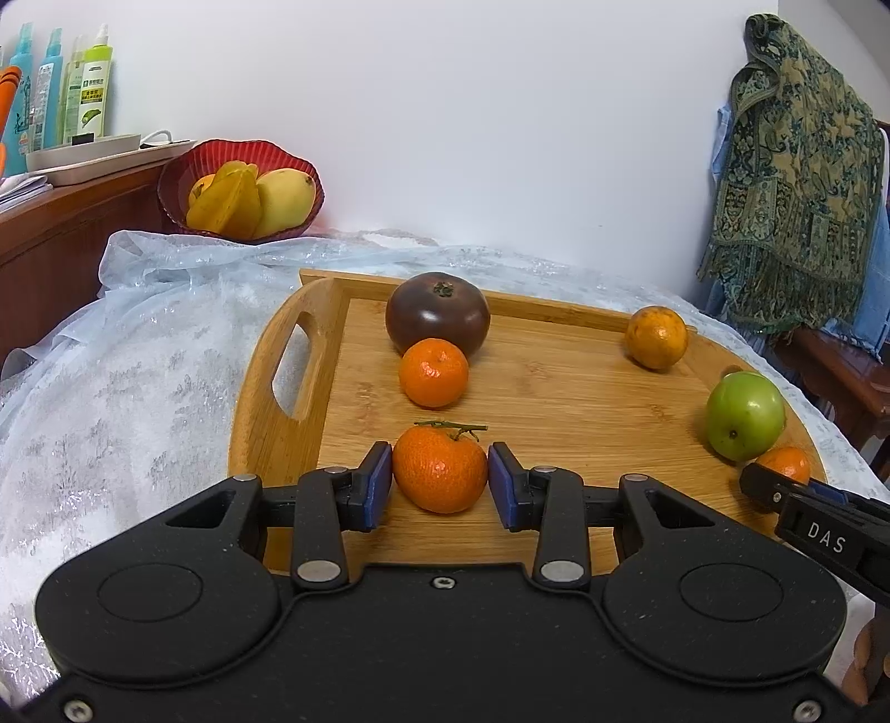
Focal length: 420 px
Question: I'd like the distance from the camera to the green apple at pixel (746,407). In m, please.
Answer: Close to 0.20 m.

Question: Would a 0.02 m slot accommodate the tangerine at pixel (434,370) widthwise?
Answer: nope

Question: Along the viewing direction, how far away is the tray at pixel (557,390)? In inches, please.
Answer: Estimated at 10 in.

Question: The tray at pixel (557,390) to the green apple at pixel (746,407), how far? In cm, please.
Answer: About 12 cm, straight-line.

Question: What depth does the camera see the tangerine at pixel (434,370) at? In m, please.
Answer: I'd say 0.21 m.

